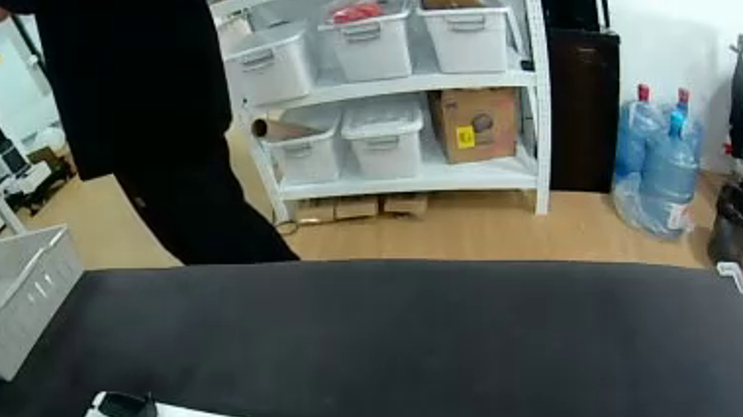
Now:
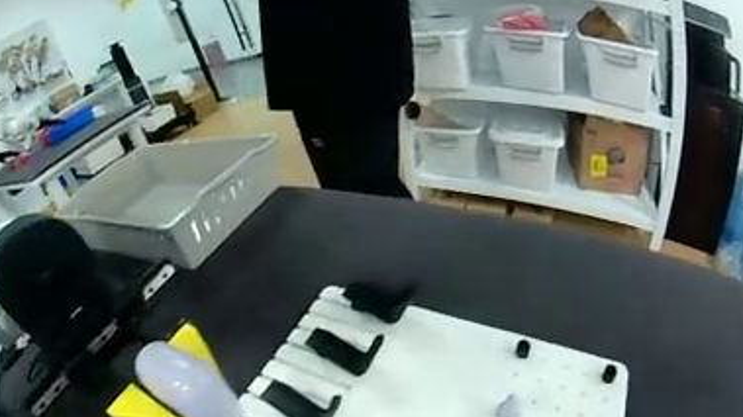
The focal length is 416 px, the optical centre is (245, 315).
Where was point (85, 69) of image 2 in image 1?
out of view
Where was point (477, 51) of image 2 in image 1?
[319, 52]
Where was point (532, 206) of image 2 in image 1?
[403, 194]
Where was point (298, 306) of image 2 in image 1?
[80, 414]
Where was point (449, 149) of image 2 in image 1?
[306, 157]
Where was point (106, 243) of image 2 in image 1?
out of view
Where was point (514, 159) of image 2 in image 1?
[373, 152]
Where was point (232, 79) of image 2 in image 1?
hidden
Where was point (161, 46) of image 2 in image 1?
[29, 101]
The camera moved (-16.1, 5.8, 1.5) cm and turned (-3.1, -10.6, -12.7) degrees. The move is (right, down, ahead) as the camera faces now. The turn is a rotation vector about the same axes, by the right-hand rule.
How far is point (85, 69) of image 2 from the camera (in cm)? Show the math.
In image 1: out of view, so can't triangulate
Depth by eye ≈ 395.5 cm
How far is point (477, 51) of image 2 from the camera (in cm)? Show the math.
In image 1: (319, 52)
Lens distortion: too large to triangulate
Depth by eye ≈ 119.5 cm
